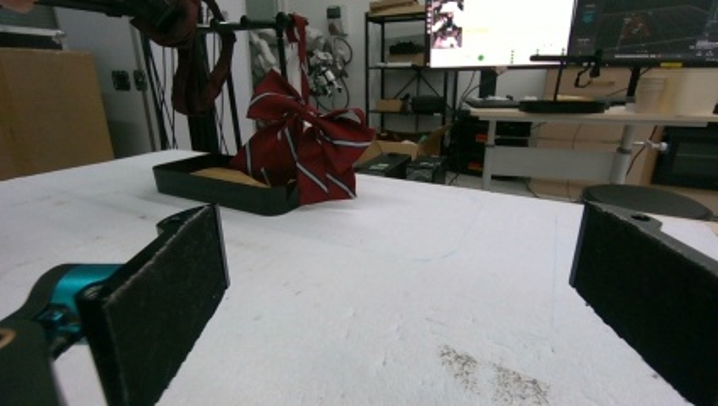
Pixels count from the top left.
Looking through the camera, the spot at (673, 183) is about 81.4 inches away.
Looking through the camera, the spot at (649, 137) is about 80.1 inches away.
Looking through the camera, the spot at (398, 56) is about 124.1 inches away.
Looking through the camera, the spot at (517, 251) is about 11.6 inches away.
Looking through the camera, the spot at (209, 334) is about 8.0 inches away.
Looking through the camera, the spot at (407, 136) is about 116.6 inches away.
